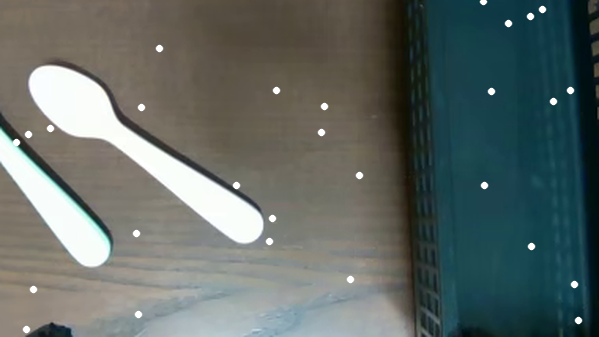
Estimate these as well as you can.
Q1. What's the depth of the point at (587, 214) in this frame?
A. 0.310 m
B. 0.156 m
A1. A.

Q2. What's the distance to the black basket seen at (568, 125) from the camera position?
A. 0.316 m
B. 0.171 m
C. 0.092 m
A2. A.

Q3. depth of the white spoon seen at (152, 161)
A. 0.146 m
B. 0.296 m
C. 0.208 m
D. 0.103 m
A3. B.

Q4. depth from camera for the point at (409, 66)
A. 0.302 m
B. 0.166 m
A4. A.

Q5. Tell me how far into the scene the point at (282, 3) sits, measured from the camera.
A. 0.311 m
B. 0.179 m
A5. A.

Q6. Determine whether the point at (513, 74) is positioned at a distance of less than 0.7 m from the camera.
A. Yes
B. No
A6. A.

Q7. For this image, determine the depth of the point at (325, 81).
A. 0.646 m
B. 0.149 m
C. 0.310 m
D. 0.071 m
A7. C.

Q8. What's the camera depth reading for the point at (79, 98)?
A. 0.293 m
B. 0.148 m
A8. A.

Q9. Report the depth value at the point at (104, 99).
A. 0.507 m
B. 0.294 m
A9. B.

